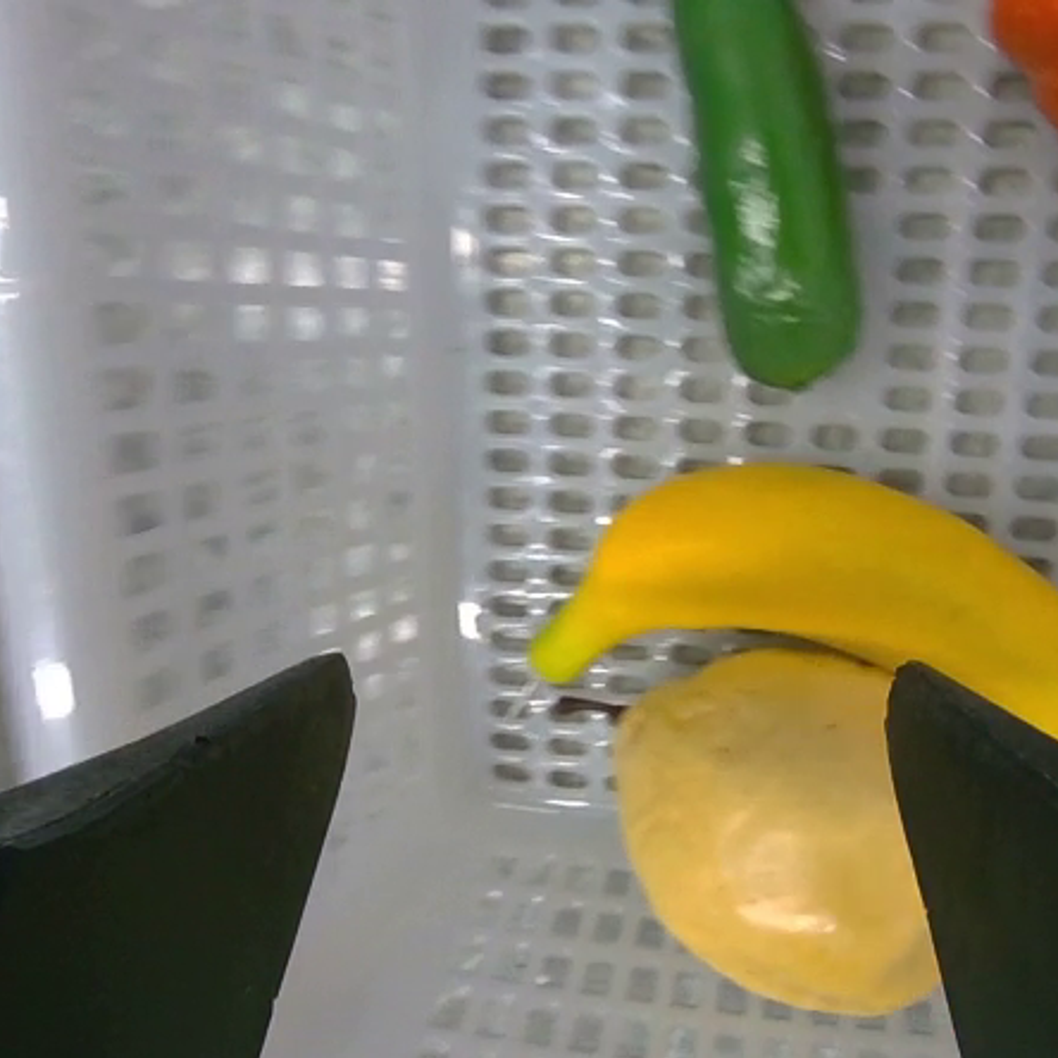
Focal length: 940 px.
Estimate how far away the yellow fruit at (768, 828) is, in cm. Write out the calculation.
True span ≈ 7.1 cm
Edges: (740, 656), (797, 1004)
Apparent span = sqrt((797 - 740)^2 + (1004 - 656)^2) = 353 px
Distance from the camera = focal length * true span / apparent span = 940 * 7.1 / 353 = 18.9 cm
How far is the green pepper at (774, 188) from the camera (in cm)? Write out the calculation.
True span ≈ 2.8 cm
Edges: (703, 200), (841, 178)
Apparent span = sqrt((841 - 703)^2 + (200 - 178)^2) = 140 px
Distance from the camera = focal length * true span / apparent span = 940 * 2.8 / 140 = 18.8 cm
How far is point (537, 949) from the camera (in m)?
0.213
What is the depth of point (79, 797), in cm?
8.9
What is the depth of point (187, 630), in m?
0.173
